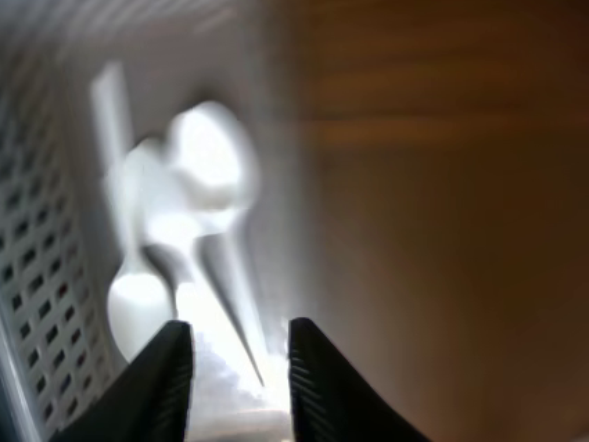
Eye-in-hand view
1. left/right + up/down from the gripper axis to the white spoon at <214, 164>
1.1 centimeters left, 2.0 centimeters down
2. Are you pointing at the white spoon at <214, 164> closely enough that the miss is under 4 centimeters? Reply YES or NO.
YES
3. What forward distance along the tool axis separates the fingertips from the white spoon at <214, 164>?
Approx. 16.4 centimeters
